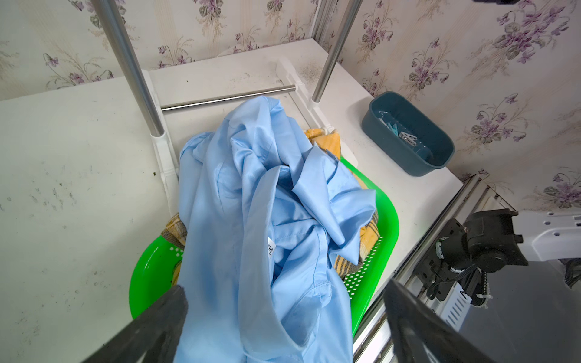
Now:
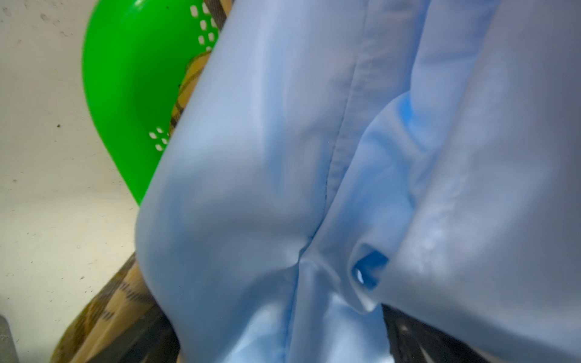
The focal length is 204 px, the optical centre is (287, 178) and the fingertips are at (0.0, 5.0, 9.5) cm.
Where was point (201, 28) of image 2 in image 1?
[176, 251]
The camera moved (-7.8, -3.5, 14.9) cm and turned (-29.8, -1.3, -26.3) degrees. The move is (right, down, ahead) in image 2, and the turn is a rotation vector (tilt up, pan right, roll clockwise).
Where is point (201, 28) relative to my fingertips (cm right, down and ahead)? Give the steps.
Same point in image 1: (176, 251)
Lens distortion: small, but non-square pixels can throw off triangulation
Depth ≈ 12.8 cm
Right of the camera ≈ -5.4 cm
Down from the camera ≈ -8.8 cm
From the fingertips = (right, down, depth) - fingertips = (-5.4, -8.8, 12.8) - (0.0, 5.0, 9.5) = (-5.4, -13.8, 3.3) cm
If I closed now, would that point be between the fingertips? no
